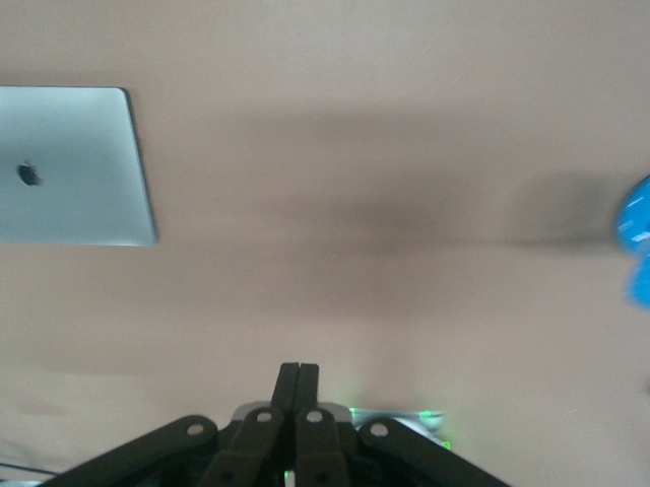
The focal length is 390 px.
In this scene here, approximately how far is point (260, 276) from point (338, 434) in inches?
19.04

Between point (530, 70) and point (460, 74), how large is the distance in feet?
0.259

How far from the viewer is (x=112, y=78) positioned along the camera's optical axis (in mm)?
470

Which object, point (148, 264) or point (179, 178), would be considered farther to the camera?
point (148, 264)

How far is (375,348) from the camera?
0.636 m

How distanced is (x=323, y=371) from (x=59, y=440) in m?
0.572

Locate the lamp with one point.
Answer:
[638,239]

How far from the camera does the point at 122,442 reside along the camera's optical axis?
774 mm

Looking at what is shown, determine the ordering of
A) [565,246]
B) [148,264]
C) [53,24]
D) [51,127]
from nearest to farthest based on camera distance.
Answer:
[53,24] < [51,127] < [565,246] < [148,264]

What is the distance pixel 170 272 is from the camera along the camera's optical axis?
23.21 inches

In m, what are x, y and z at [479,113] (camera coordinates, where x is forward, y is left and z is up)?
(0.469, -0.183, 0.158)

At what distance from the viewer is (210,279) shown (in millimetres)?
592

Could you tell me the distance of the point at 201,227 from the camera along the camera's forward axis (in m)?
0.554

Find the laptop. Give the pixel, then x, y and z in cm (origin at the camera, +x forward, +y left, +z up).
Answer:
[72,166], at (51.5, 33.7, 10.4)

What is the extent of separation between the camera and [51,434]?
77.4cm

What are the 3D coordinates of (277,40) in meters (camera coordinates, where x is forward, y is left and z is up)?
(0.443, 0.056, 0.233)

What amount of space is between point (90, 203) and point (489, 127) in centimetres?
53.3

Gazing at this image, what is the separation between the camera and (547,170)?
495mm

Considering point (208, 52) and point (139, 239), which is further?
point (139, 239)
